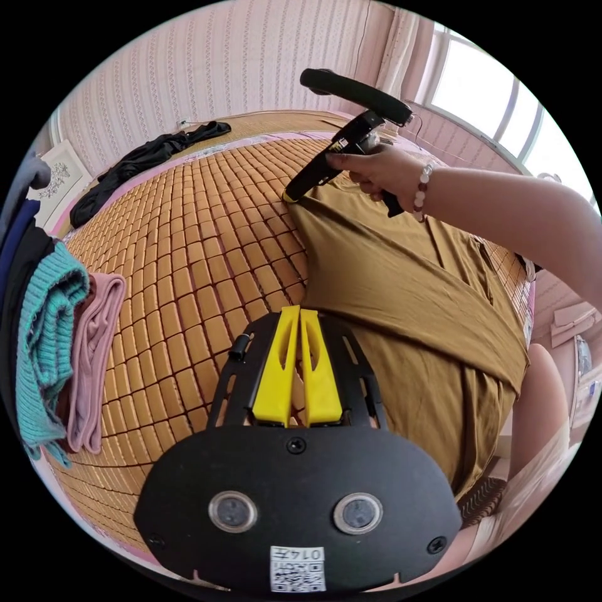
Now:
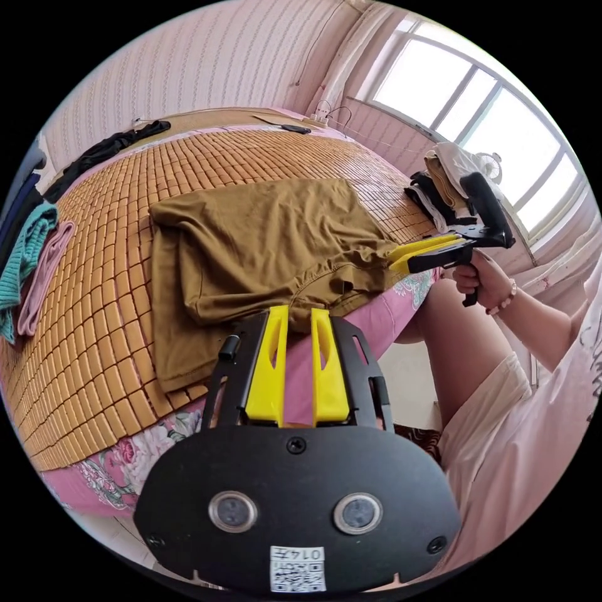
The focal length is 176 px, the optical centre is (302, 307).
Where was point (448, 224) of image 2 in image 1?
[535, 271]
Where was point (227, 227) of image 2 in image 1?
[419, 333]
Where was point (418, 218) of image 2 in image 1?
[516, 267]
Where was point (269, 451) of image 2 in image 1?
on the gripper
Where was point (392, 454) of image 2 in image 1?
on the gripper
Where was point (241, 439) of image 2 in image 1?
on the gripper
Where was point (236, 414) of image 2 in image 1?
on the gripper
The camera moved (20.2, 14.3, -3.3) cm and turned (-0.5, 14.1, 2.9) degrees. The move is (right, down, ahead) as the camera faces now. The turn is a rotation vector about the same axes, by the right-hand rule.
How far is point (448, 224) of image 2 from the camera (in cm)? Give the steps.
In image 1: (535, 271)
Lens distortion: too large to triangulate
Depth by eye ~ 49.4 cm
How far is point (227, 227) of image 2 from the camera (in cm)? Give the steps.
In image 1: (419, 333)
Lens distortion: too large to triangulate
Depth by eye ~ 23.6 cm
